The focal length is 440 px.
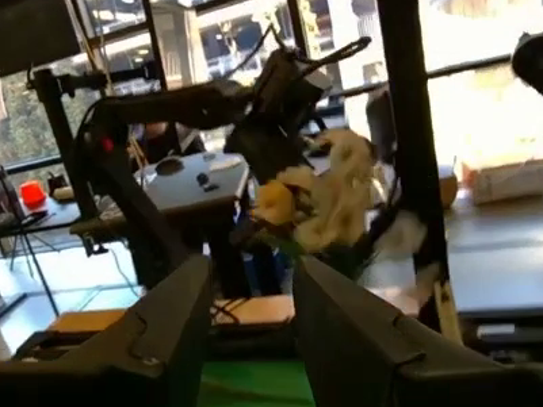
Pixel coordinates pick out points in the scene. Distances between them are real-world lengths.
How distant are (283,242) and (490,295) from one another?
2189 millimetres

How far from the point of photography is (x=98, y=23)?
3135mm

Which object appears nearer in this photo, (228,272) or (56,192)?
(228,272)

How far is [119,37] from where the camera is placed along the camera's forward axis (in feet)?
10.853

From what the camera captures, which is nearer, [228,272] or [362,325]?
[362,325]

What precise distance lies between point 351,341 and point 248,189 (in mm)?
1146

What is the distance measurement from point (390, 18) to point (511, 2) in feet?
10.710

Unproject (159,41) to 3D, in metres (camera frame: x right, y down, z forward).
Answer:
(-0.258, -0.373, 0.975)

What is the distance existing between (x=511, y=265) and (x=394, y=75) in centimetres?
237.5

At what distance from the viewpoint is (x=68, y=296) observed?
326.8cm

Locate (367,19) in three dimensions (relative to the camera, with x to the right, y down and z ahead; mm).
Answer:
(694, -1354, 3305)

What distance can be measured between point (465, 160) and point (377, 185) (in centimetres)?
327.6

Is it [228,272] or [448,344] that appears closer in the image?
[448,344]

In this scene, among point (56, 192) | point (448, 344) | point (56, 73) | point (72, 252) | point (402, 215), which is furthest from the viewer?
point (72, 252)

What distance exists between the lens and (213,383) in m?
0.654

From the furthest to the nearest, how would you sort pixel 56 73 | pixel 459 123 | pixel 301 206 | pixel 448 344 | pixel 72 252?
pixel 72 252
pixel 459 123
pixel 56 73
pixel 301 206
pixel 448 344

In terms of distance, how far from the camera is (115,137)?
0.633m

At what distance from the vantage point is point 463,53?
129.90 inches

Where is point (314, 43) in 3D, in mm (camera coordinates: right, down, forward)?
(318, -1215, 3378)

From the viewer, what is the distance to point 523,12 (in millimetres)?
3186

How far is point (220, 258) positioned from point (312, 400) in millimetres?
594

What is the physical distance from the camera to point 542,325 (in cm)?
64.6

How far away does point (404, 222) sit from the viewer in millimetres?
583
